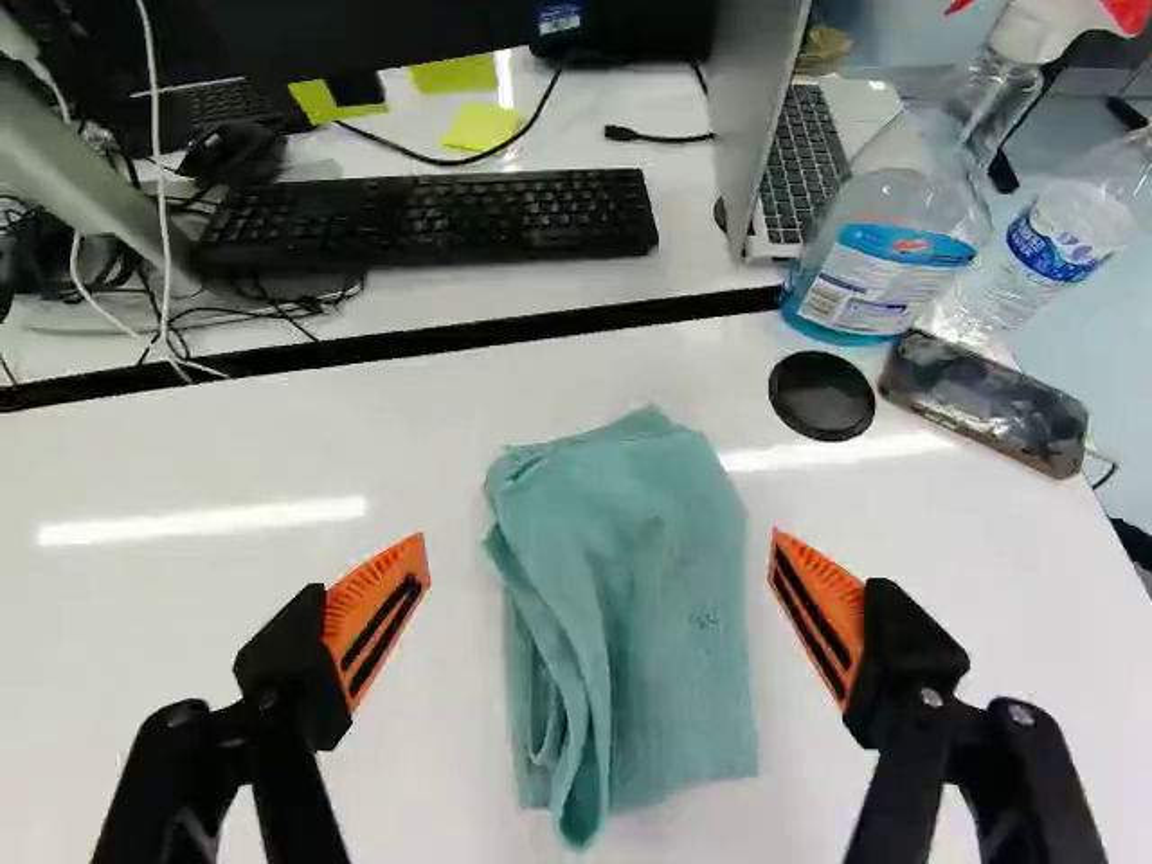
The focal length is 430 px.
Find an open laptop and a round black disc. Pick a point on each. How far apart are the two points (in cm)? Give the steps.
Open laptop: pixel (801, 153), depth ≈ 46.8 cm
Round black disc: pixel (819, 396), depth ≈ 37.1 cm
Offset in the image plane ≈ 28.1 cm
Depth offset = 46.8 - 37.1 = 9.7 cm
Total distance = √(offset in the image plane² + depth offset²) = √(28.1² + 9.7²) = 29.7 cm
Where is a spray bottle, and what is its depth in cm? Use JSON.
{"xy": [882, 270], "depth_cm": 31.3}
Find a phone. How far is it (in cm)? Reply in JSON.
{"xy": [987, 400], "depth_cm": 35.7}
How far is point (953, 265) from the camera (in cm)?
30.2
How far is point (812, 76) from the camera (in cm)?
53.7
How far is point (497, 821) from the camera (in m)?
0.255
